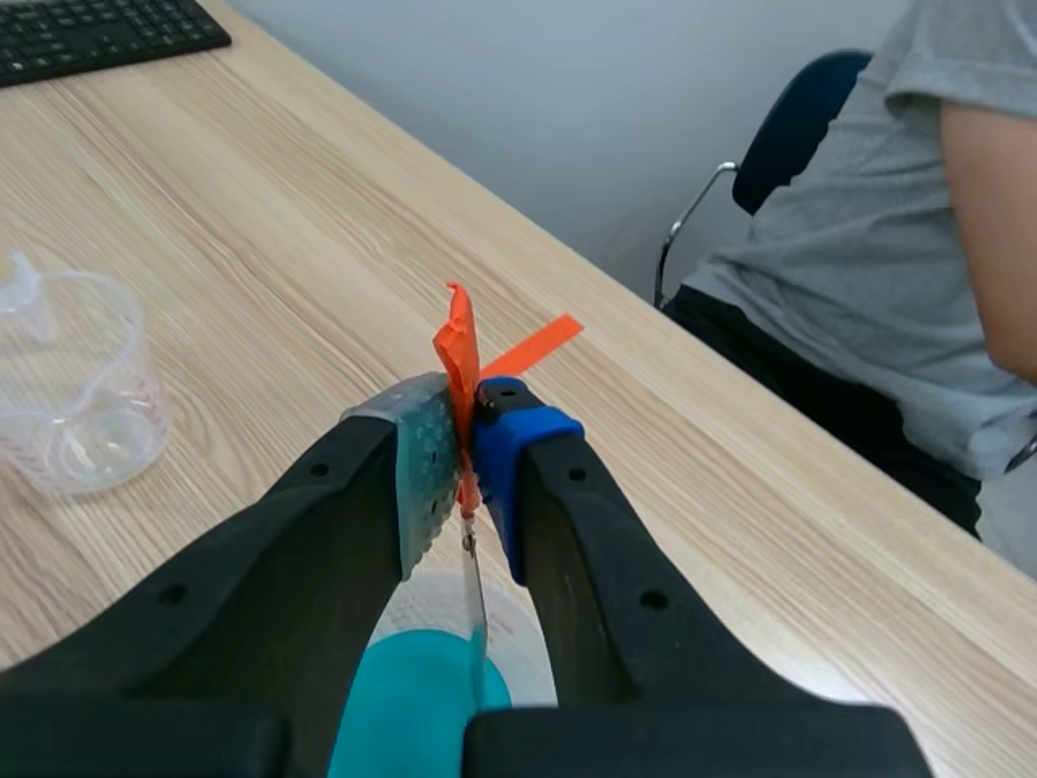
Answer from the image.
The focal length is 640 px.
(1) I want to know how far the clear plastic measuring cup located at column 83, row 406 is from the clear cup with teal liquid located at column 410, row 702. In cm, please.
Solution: 19.2
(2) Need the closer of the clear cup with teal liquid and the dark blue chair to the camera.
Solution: clear cup with teal liquid
